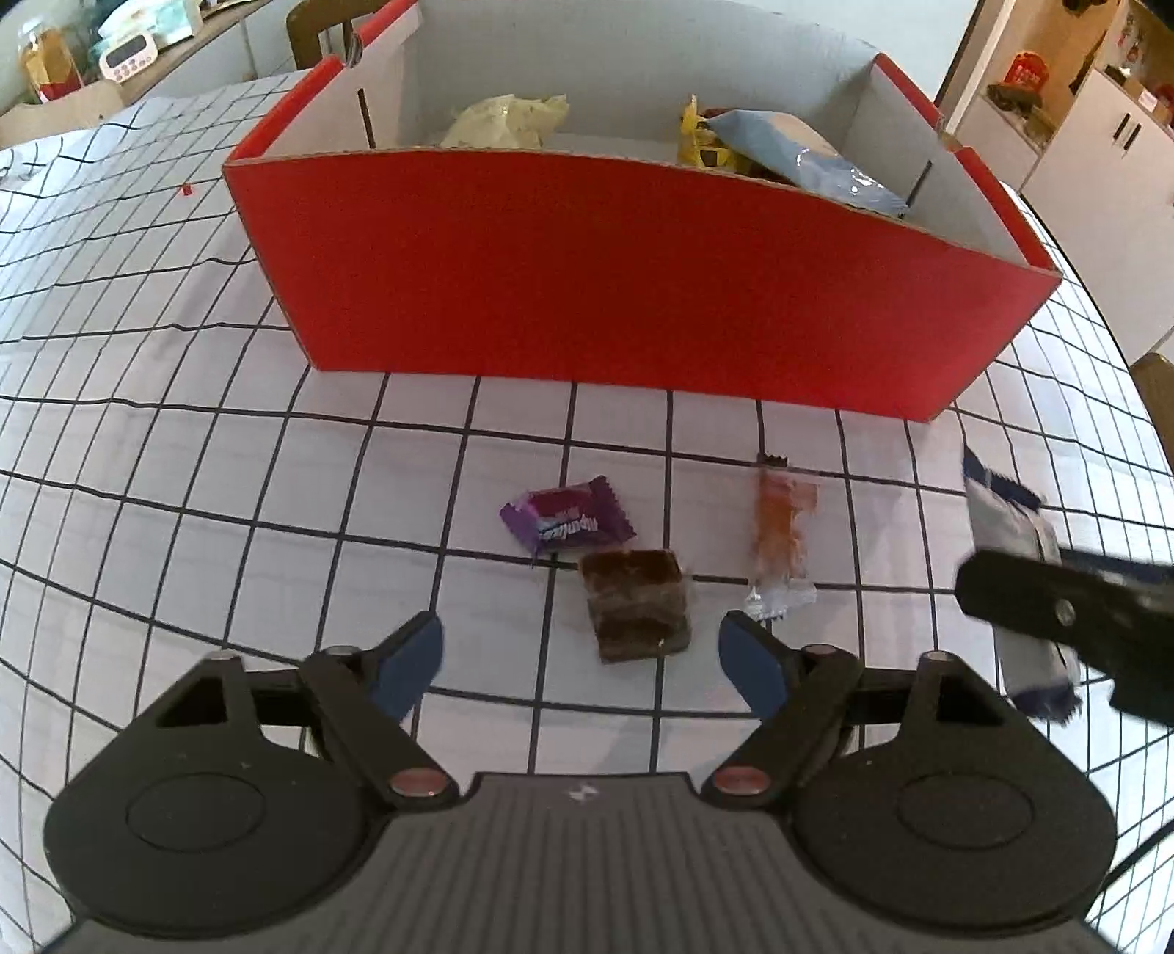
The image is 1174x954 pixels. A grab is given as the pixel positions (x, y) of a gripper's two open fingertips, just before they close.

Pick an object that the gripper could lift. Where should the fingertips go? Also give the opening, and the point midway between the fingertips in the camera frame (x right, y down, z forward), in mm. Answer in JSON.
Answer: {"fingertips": [[548, 627], [703, 599]], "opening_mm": 52, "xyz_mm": [15, 40, 174]}

